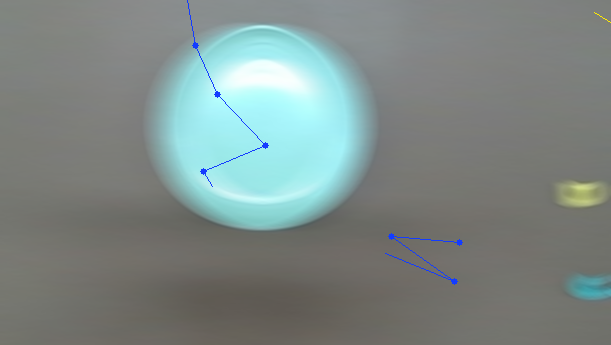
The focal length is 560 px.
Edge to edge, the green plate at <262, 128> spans 201 mm.
